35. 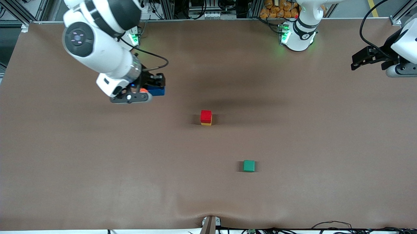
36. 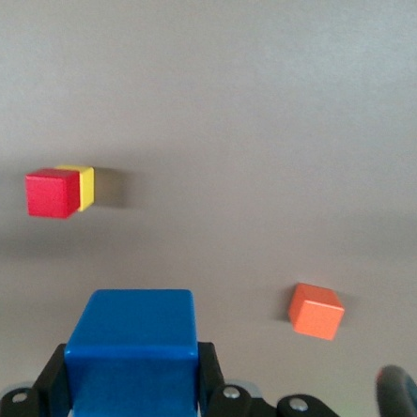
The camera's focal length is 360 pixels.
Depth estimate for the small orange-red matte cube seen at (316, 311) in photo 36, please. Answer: In camera coordinates, the small orange-red matte cube seen at (316, 311) in photo 36 has a depth of 0.461 m.
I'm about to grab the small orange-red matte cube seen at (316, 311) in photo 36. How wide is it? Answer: The true width of the small orange-red matte cube seen at (316, 311) in photo 36 is 0.066 m.
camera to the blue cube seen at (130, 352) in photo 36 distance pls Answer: The estimated depth of the blue cube seen at (130, 352) in photo 36 from the camera is 0.129 m.
